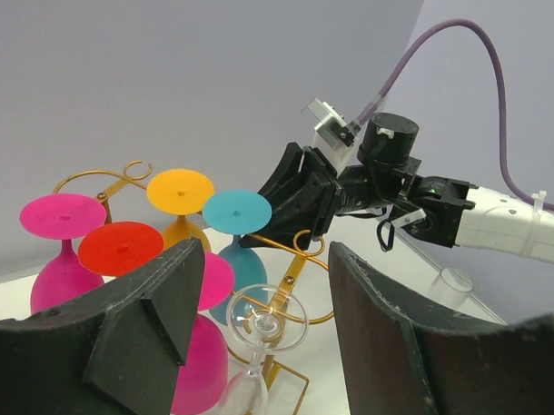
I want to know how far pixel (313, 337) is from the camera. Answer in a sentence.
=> The range from the camera to pixel (313, 337) is 68.0 centimeters.
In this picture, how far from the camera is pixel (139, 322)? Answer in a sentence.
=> The distance from the camera to pixel (139, 322) is 8.3 centimeters.
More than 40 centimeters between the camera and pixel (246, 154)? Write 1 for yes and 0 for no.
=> 1
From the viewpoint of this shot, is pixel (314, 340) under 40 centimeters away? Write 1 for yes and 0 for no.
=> 0
